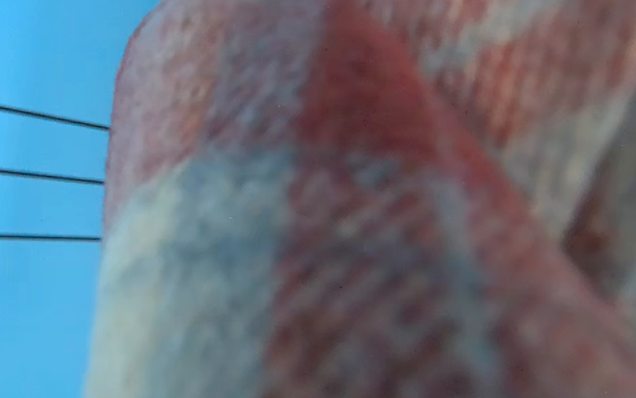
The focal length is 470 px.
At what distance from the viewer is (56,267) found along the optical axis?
0.28 metres

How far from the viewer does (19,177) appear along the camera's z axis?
24.6 centimetres

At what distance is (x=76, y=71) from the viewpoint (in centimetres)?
26.4

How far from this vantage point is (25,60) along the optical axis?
0.24 meters

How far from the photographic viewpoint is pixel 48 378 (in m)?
0.29

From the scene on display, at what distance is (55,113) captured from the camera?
0.26 m

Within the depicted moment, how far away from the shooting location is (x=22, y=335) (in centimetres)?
26.5
